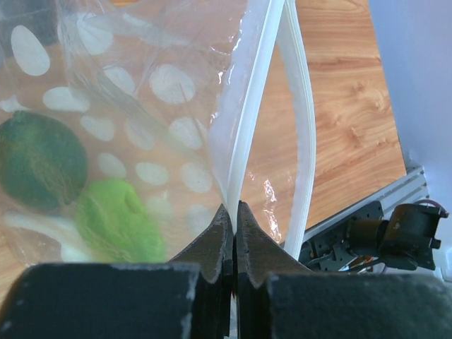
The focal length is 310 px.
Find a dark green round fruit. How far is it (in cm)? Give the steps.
Pixel: (37, 150)
Endpoints: (18, 201), (58, 122)
Size in the image = sqrt((58 - 18)^2 + (201 - 122)^2) = 89 px
Physical size ≈ 7.8 cm
Depth = focal length * physical size / size in the image = 310 * 7.8 / 89 = 27.2 cm
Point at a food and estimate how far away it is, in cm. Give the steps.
Pixel: (119, 231)
Endpoints: (89, 245), (146, 210)
Size in the image = sqrt((146 - 89)^2 + (245 - 210)^2) = 67 px
Physical size ≈ 6.0 cm
Depth = focal length * physical size / size in the image = 310 * 6.0 / 67 = 27.8 cm
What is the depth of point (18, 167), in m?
0.261
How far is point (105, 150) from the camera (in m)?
0.285
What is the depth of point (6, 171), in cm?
25.9
